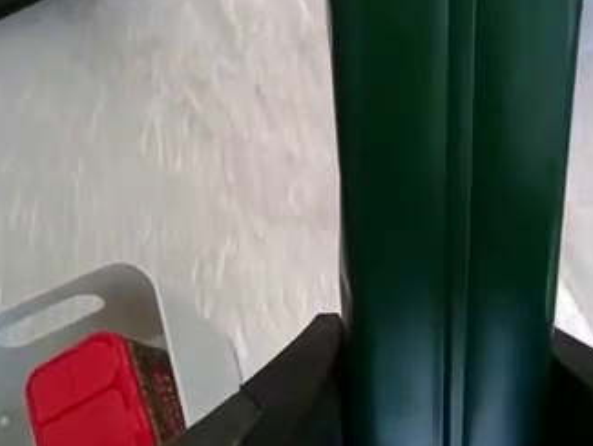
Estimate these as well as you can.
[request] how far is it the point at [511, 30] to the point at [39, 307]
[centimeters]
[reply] 27.3 cm.
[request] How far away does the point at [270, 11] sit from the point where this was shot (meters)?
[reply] 0.428 m.
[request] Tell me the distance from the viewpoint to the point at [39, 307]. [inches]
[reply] 11.5 in.
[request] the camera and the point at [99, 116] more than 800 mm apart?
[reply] No.
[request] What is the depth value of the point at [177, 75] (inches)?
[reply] 17.0 in.
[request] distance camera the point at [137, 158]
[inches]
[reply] 16.3 in.
